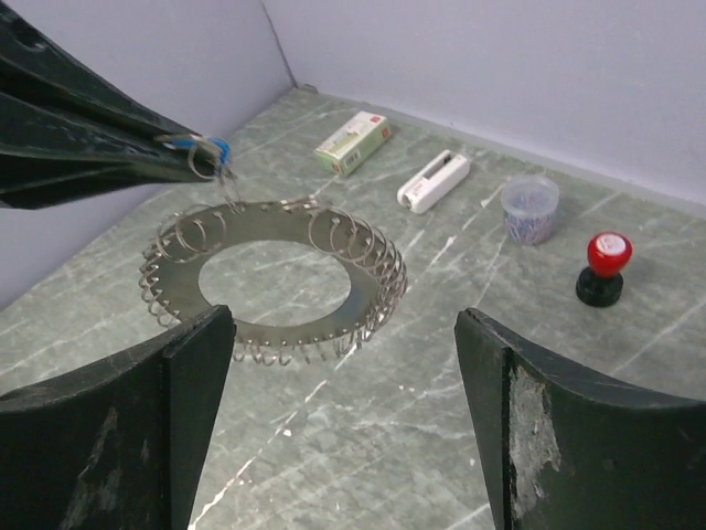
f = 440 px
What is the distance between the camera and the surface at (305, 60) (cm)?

about 82.3 cm

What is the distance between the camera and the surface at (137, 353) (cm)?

about 9.9 cm

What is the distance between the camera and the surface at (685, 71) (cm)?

about 41.0 cm

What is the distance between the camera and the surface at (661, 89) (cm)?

about 43.6 cm

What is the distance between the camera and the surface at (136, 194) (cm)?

about 75.1 cm

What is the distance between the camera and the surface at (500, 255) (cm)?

about 49.6 cm

